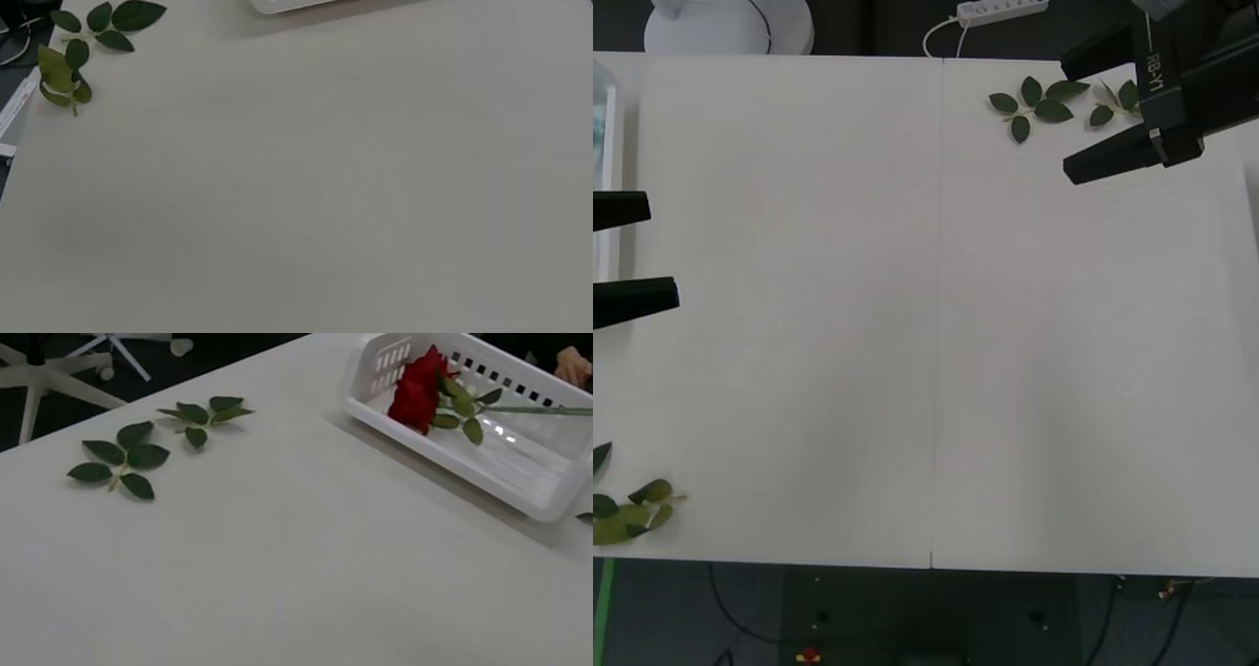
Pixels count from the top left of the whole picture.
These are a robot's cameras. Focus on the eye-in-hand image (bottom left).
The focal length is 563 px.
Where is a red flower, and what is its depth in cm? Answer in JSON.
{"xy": [421, 387], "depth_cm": 82.3}
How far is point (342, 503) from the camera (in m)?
0.698
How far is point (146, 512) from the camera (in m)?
0.597
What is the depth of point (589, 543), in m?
0.782
